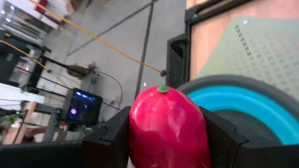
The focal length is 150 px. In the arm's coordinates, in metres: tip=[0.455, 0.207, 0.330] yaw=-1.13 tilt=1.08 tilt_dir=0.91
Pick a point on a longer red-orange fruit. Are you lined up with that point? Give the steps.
Longer red-orange fruit: at (167, 126)
Spot straight below the gripper: (164, 111)
Error right in the picture ≈ 0.016 m
Error up in the picture ≈ -0.020 m
Picture right, in the arm's axes = (cos(yaw), sin(yaw)) = (cos(-1.13), sin(-1.13)) = (0.427, -0.904)
Picture up, in the arm's axes = (-sin(yaw), cos(yaw)) = (0.904, 0.427)
Move = error right × picture right + error up × picture up = 0.016 × (0.427, -0.904) + (-0.020) × (0.904, 0.427) = (-0.011, -0.023) m
New position = tip + move = (0.455, 0.207) + (-0.011, -0.023) = (0.444, 0.184) m
Length of the move = √((-0.011)² + (-0.023)²) = 0.025 m
Lined up (within 0.02 m)? 0.025 ≥ 0.02, so no
